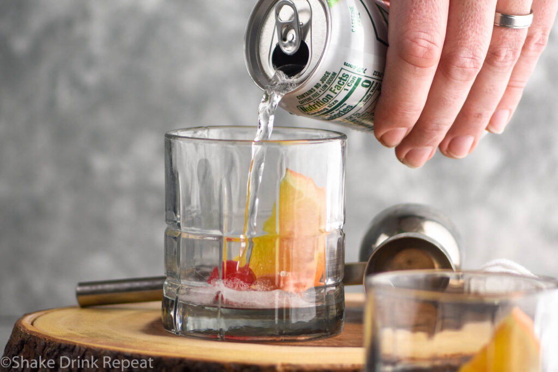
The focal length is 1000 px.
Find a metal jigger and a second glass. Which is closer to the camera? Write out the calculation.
Metal jigger: at (377, 254), depth ≈ 52.4 cm
Second glass: at (279, 233), depth ≈ 44.1 cm
Depths: 44.1 < 52.4
Closer: second glass
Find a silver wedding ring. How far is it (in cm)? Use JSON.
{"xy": [513, 20], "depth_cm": 50.6}
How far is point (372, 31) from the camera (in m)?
0.471
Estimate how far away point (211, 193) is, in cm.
44.1
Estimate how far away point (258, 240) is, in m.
0.443
